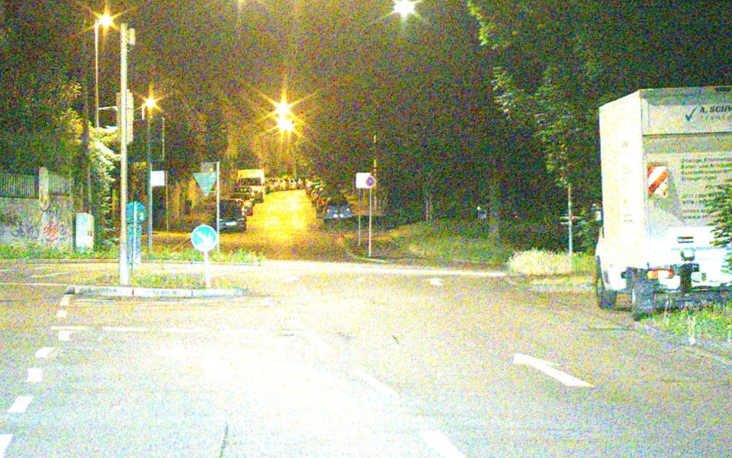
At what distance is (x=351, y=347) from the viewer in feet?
87.1

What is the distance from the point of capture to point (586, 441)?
1656 centimetres

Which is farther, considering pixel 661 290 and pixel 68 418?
pixel 661 290

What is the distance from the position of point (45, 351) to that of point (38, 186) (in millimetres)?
48258

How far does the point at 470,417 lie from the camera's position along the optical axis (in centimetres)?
1799

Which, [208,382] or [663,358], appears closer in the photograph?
[208,382]

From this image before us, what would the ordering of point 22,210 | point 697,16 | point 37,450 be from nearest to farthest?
point 37,450
point 697,16
point 22,210

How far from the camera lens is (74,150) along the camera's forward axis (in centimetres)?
7481

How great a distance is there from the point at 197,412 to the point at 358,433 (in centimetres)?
170

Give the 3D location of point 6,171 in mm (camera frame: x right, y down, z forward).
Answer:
(-10362, -1649, 71054)

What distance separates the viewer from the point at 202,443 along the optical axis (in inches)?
622

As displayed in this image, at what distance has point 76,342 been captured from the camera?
25.8 m

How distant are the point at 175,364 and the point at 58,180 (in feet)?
166

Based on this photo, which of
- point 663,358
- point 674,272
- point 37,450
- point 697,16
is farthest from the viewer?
point 697,16

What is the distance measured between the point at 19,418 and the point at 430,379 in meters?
5.56

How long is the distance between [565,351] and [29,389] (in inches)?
333

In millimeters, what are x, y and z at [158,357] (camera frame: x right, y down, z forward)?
(-2010, 1237, 23906)

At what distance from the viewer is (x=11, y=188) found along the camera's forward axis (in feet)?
234

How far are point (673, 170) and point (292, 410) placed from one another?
14.0 metres

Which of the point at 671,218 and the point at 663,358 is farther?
the point at 671,218

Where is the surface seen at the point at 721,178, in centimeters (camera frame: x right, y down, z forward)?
(453, -64, 3160)

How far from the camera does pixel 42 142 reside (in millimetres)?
73065

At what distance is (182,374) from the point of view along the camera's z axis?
857 inches
